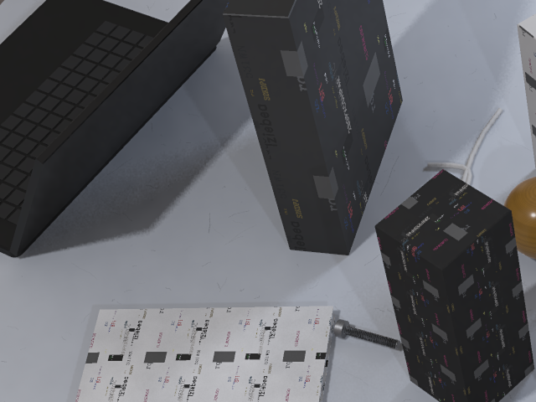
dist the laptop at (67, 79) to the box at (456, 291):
0.62 metres
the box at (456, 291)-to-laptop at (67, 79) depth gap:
0.48 metres
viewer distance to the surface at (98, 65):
1.76 metres
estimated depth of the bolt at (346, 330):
1.46 metres
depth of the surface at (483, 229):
1.27 metres
